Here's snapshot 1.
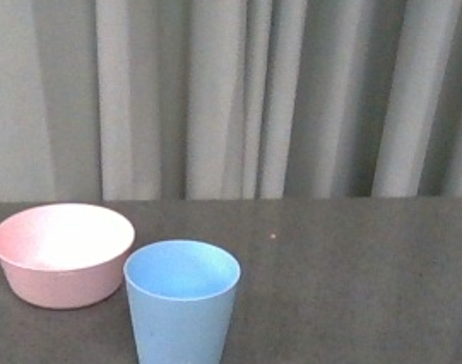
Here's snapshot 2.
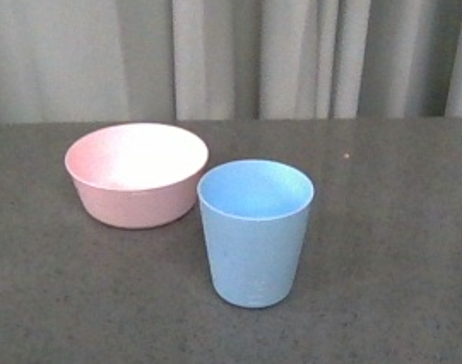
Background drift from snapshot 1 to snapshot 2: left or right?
Right

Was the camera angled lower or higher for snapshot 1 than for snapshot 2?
Higher

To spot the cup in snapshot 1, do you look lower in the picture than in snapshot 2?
Yes

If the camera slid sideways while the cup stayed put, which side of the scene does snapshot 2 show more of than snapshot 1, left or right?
Left

